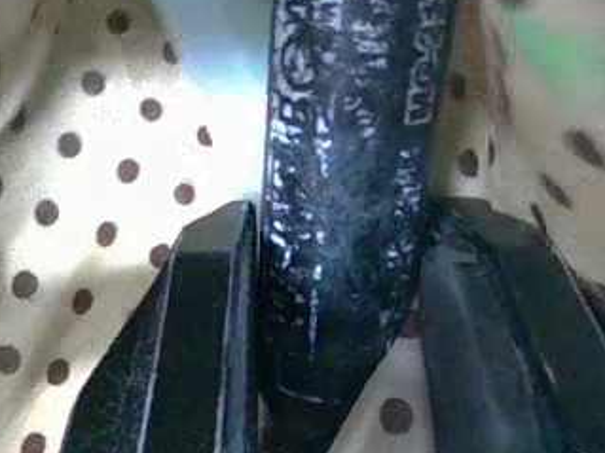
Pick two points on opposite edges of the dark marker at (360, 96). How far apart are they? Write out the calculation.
Actual span ~ 1.8 cm
Edge pixels: (267, 91), (438, 101)
Span in pixels = sqrt((438 - 267)**2 + (101 - 91)**2) = 171 px
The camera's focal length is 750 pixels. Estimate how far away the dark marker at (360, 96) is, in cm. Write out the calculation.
Distance from the camera = focal length * actual span / span in pixels = 750 * 1.8 / 171 = 7.9 cm
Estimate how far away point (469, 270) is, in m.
0.079
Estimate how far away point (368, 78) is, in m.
0.076
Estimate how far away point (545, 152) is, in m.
0.077
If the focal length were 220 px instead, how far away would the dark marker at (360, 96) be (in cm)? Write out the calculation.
Distance from the camera = focal length * actual span / span in pixels = 220 * 1.8 / 171 = 2.3 cm
